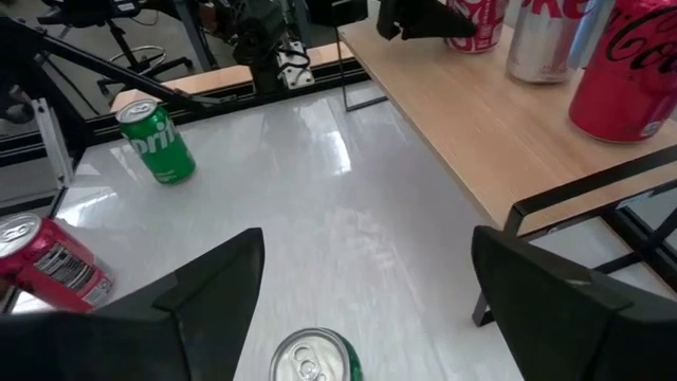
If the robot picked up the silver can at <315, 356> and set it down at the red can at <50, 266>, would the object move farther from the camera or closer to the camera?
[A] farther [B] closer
[A]
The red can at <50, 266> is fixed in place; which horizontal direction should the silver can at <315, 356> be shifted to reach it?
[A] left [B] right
[A]
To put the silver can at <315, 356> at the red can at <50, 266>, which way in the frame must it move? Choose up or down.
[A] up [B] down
[A]
